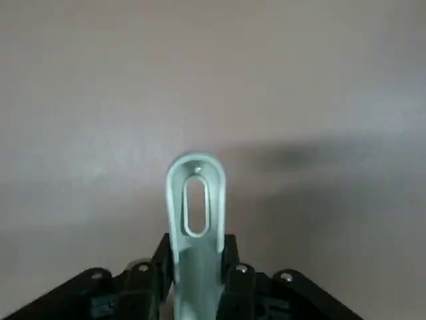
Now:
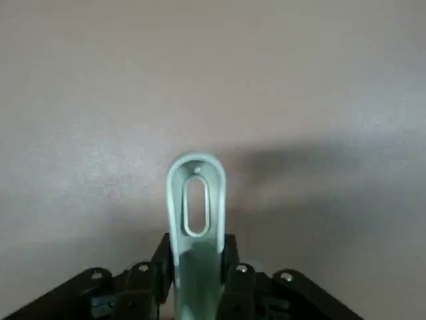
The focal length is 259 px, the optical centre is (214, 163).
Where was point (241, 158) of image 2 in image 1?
[239, 152]
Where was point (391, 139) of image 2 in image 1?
[360, 141]
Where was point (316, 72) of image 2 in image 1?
[302, 85]
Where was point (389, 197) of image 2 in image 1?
[356, 187]
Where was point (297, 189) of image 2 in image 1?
[283, 178]
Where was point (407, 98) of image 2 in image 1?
[375, 108]
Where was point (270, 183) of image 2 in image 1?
[262, 173]
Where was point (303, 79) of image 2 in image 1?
[292, 90]
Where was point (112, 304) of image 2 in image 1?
on the gripper
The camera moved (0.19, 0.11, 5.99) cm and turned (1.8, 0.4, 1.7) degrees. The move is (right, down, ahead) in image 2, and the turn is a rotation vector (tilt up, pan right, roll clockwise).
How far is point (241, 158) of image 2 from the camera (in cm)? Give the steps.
Same point in image 1: (239, 152)
Lens distortion: small
With the camera's turn undone = (239, 152) rotated by (-1.8, -0.4, -1.7) degrees = (237, 159)
Parallax in x = 237 − 241 = -4 px, too small to triangulate
Estimated depth ≈ 22.9 cm
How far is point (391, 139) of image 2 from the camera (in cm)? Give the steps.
Same point in image 1: (360, 141)
Lens distortion: small
With the camera's turn undone = (360, 141) rotated by (-1.8, -0.4, -1.7) degrees = (357, 145)
Parallax in x = 357 − 391 = -34 px
Pixels from centre = 357 − 214 = 143 px
Depth = (focal length × move right − pixels from centre × move ahead) ÷ parallax = (259 × 0.19 − 143 × 5.99) ÷ (-34) = (49.21 − 856.57) ÷ (-34) = -807.36 ÷ (-34) = 23.7 cm
